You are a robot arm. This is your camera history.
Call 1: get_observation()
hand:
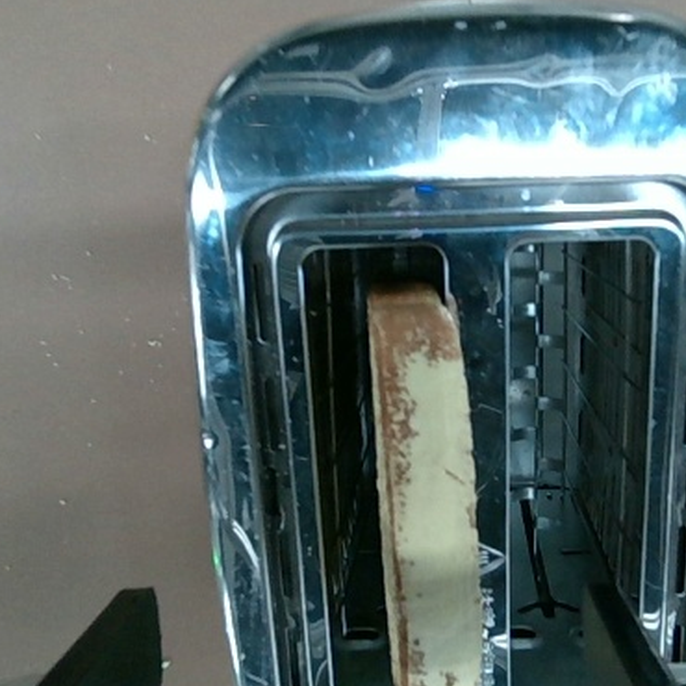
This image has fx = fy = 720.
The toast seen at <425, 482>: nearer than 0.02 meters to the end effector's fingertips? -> No.
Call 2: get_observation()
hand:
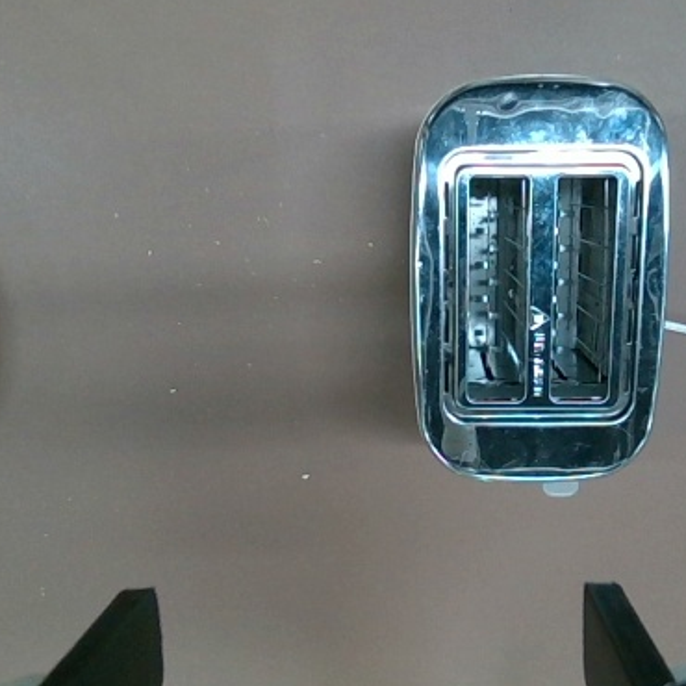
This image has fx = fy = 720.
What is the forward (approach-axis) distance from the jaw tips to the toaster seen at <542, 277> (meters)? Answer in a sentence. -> Moving straight along its axis, the tool tip reaches the level of the toaster seen at <542, 277> after 0.280 meters.
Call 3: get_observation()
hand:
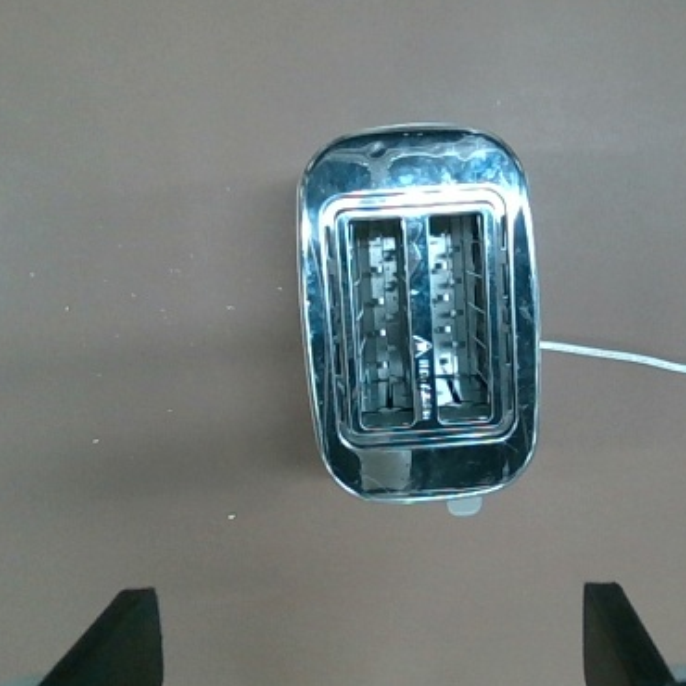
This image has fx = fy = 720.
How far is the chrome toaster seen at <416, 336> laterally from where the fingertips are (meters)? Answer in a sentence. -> The side-to-side move that centers the gripper on the chrome toaster seen at <416, 336> is 0.012 meters right.
